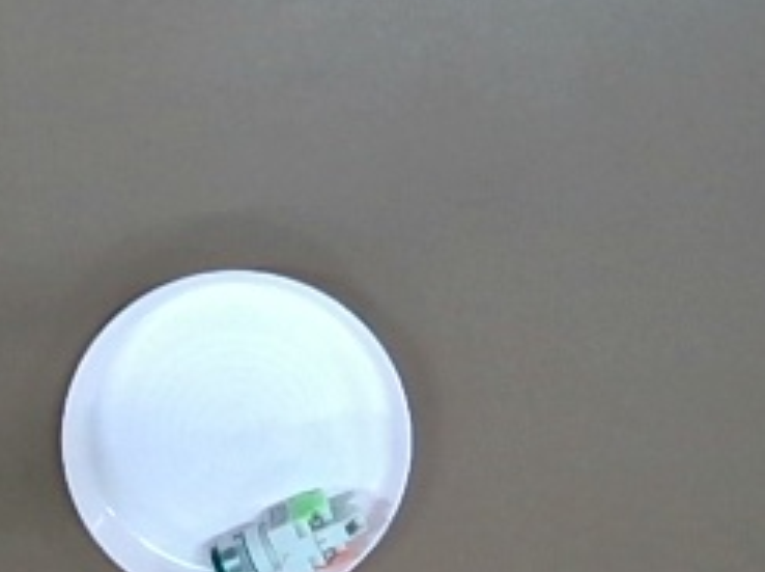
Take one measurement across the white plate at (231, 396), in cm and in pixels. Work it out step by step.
Physical size ~ 18.3 cm
Edges: (63, 439), (408, 439)
Size in pixels = 408 - 63 = 345 px
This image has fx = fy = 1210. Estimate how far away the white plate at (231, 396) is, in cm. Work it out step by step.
Depth = focal length * physical size / size in pixels = 1210 * 18.3 / 345 = 64.2 cm
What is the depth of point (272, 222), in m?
0.637
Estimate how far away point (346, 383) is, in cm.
64.1
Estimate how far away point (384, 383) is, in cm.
63.6
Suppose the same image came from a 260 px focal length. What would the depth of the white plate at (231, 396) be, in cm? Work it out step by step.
Depth = focal length * physical size / size in pixels = 260 * 18.3 / 345 = 13.8 cm
